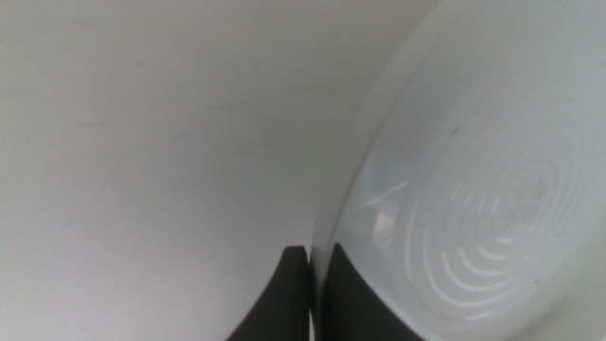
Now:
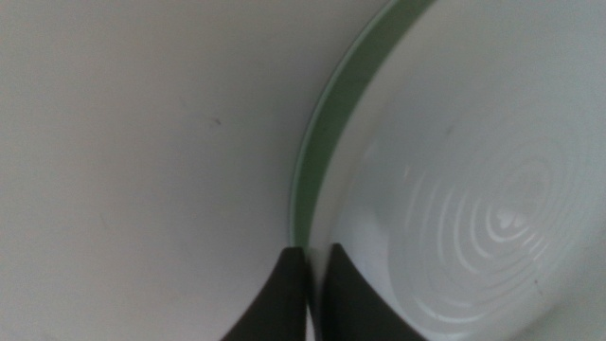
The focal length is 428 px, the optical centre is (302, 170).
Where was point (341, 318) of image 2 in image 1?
on the gripper
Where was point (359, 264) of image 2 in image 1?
on the gripper
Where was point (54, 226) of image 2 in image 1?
out of view
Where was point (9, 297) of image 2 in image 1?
out of view
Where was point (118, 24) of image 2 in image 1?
out of view
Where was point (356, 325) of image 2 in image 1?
on the gripper
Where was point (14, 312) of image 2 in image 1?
out of view
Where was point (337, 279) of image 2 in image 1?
on the gripper
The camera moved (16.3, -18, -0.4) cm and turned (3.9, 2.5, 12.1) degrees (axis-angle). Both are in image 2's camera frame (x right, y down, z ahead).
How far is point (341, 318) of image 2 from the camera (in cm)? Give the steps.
Same point in image 1: it moves with the camera, so can't triangulate
Depth by eye ≈ 9.5 cm
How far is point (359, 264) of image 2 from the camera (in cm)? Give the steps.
Same point in image 1: it moves with the camera, so can't triangulate
Depth by eye ≈ 10.3 cm
